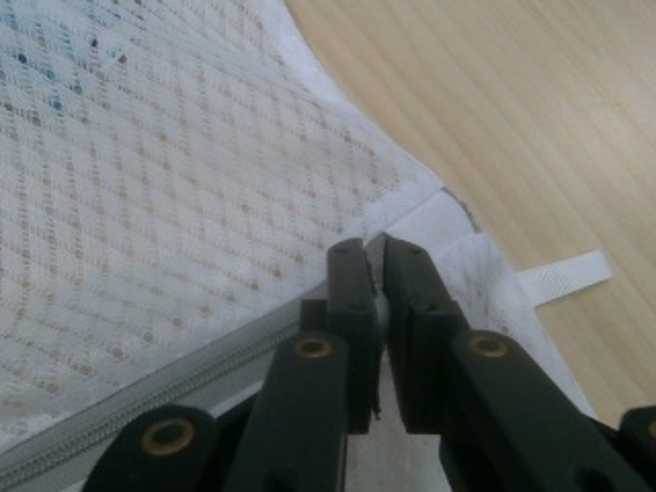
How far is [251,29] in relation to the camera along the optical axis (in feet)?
0.509

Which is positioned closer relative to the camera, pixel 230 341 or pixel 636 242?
pixel 230 341

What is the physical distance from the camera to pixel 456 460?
0.068 m

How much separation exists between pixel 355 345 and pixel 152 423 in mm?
33

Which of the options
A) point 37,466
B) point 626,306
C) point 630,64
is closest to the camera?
point 37,466

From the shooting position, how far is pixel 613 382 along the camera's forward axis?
0.133 metres

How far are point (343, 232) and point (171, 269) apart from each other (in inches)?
2.05

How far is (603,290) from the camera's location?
0.142 m

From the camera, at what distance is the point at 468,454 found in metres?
0.064

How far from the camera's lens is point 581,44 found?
176 mm

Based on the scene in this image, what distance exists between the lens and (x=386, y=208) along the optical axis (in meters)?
0.133

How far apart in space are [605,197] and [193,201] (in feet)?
0.458

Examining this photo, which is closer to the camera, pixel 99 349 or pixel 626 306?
pixel 99 349

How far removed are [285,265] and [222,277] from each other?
0.056ft

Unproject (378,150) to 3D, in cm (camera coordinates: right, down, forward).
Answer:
(1.6, -3.1, 14.4)

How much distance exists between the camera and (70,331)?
10.5 centimetres

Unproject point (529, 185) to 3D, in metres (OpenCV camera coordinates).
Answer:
(0.069, -0.021, 0.151)

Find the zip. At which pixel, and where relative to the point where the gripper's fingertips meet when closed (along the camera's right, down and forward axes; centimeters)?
(103, 408), offset (-5.9, 3.0, -1.4)
